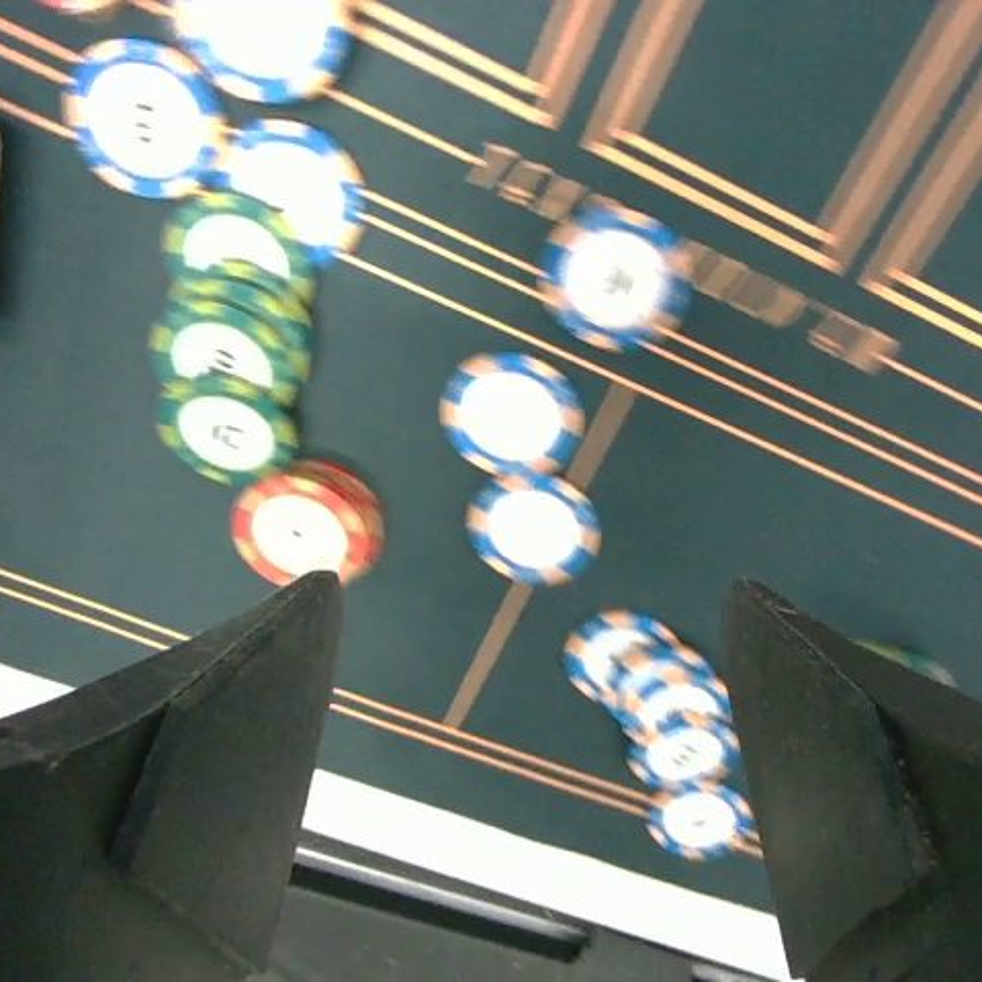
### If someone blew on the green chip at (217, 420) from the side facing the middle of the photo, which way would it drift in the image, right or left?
Left

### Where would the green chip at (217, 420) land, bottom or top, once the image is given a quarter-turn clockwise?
Top

